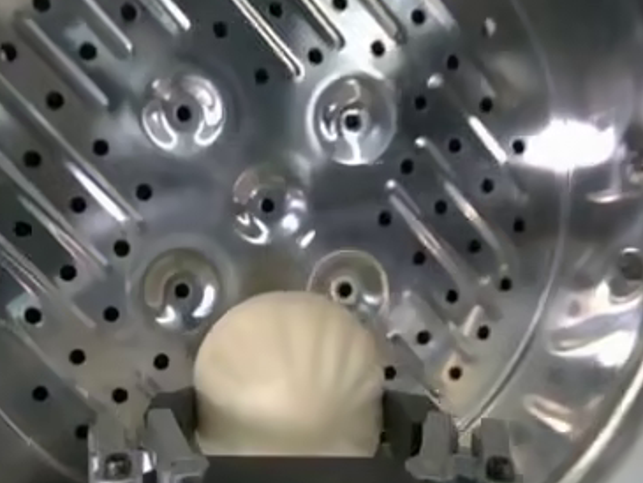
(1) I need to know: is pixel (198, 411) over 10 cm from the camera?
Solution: yes
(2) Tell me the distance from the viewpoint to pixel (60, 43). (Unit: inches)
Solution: 8.5 in
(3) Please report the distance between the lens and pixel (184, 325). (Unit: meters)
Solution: 0.242 m
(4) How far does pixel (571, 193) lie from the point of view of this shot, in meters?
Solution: 0.274 m
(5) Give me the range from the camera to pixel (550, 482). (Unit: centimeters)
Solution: 20.9 cm
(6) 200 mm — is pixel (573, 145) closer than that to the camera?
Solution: no
